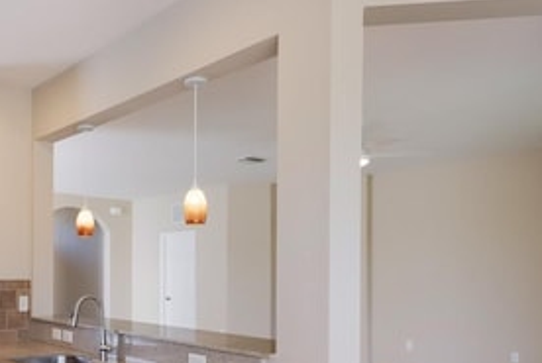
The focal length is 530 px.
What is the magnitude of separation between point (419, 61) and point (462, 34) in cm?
38

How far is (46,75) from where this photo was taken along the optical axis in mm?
3777

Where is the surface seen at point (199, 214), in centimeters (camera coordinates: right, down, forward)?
(-50, 23, 361)

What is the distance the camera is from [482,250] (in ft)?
22.6

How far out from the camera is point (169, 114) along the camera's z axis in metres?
4.68

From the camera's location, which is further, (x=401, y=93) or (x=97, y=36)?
(x=401, y=93)

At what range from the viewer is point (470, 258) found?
695 cm

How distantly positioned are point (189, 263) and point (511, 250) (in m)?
4.49

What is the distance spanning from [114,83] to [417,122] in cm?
302

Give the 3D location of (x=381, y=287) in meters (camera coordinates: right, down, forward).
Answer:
(1.42, 1.47, 7.62)

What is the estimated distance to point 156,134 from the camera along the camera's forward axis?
17.4ft

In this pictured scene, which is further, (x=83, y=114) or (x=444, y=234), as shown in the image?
(x=444, y=234)

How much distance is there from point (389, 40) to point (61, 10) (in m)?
1.90

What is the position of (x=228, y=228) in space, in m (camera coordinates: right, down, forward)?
(-0.69, 0.74, 8.32)

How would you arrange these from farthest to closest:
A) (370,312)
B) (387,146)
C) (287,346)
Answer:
(370,312) → (387,146) → (287,346)

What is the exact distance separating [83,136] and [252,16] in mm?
3152

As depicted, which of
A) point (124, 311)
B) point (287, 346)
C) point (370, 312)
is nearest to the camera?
point (287, 346)

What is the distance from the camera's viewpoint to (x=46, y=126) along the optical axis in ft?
12.6

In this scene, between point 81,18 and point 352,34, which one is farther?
point 81,18

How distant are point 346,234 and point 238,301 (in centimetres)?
618

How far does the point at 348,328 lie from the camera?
6.94ft

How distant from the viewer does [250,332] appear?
8.06 metres

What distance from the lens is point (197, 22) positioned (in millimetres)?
2846
